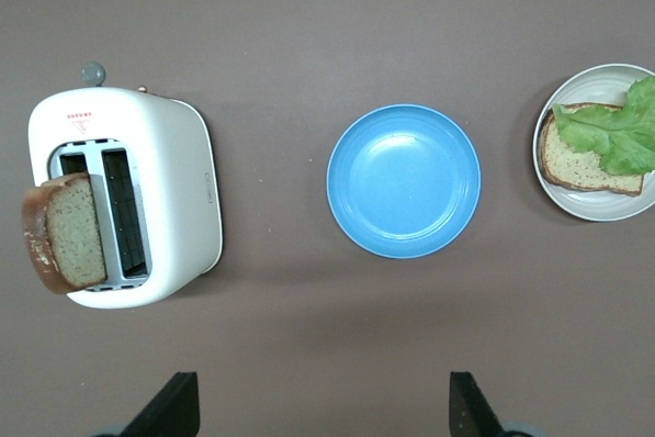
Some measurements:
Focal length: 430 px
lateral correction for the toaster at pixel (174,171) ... Left
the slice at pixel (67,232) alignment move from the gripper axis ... 9.7 inches left, then 1.3 inches up
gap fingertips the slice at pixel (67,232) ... 13.0 inches
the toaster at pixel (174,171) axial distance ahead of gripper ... 11.3 inches
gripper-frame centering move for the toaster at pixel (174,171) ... 6.9 inches left, then 3.4 inches up
